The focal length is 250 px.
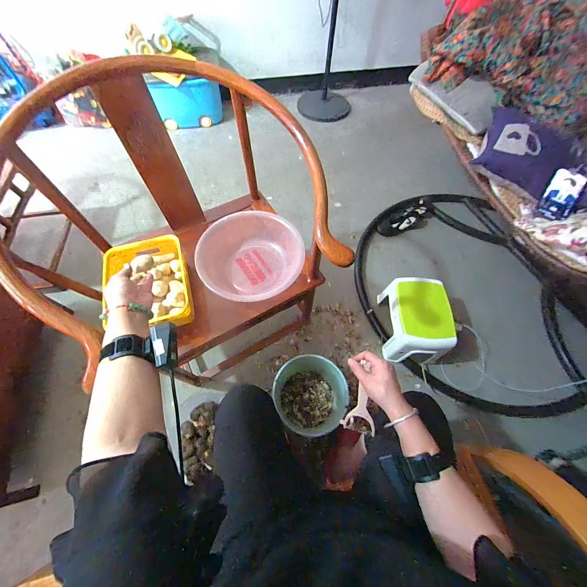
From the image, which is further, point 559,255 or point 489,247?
point 489,247

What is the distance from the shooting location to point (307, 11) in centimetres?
156.6

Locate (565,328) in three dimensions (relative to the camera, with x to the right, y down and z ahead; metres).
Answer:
(1.176, 0.152, 1.077)

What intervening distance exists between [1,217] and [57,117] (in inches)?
49.01

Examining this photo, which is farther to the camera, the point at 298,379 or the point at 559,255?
the point at 298,379

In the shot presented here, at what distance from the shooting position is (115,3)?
4.985ft

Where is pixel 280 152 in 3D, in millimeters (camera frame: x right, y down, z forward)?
(-77, -859, 1514)

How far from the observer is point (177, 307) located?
0.641m

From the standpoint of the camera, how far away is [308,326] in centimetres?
109.8

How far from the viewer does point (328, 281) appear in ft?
3.902

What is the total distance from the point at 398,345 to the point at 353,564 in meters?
0.654

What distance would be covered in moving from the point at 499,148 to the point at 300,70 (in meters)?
1.700

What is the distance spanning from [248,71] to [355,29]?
813mm

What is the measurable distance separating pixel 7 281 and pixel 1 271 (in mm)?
24

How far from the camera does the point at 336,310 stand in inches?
44.82

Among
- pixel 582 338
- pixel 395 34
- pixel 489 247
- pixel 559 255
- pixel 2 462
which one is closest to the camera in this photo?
pixel 559 255

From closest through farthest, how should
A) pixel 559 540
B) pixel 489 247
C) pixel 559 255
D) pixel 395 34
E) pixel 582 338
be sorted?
1. pixel 559 540
2. pixel 559 255
3. pixel 582 338
4. pixel 489 247
5. pixel 395 34

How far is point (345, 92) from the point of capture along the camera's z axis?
2.114m

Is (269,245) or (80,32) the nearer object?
(269,245)

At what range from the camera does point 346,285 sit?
118.0cm

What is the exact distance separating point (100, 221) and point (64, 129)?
956 millimetres

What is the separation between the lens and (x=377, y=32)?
1.804 metres

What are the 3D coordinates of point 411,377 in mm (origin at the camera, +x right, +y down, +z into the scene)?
(483, 344, 1020)
